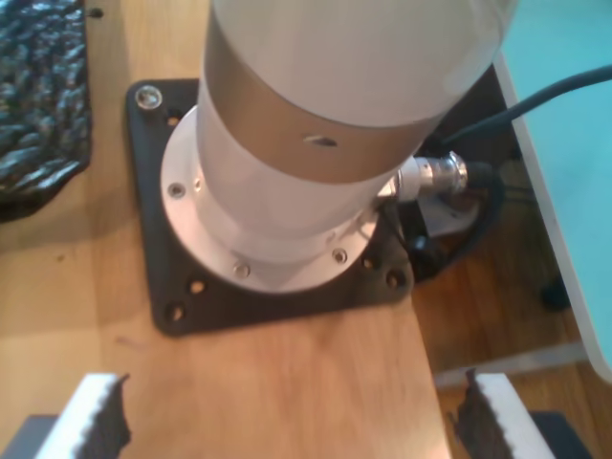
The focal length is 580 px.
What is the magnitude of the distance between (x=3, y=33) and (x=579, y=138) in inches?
30.38

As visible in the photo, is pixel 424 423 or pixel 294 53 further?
pixel 424 423

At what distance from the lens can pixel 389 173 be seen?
0.186 m

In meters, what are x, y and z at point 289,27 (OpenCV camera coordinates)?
(-0.004, -0.047, 0.134)

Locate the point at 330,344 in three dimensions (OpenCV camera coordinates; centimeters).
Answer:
(1.2, 5.9, 31.2)

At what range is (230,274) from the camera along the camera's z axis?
0.960 ft

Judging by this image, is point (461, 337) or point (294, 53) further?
point (461, 337)

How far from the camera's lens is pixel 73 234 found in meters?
0.299

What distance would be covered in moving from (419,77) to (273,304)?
0.591 ft

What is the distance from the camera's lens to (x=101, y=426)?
112mm

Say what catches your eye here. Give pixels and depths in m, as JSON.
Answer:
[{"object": "arm base plate", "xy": [183, 306], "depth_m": 0.297}]

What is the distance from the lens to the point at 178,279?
29.9cm

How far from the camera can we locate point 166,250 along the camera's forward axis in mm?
302

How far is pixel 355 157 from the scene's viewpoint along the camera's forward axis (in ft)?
0.559

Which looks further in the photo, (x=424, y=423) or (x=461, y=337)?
(x=461, y=337)

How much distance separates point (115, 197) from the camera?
31.0 cm

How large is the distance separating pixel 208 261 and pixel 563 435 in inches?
8.13

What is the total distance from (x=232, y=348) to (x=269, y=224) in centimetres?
9.8
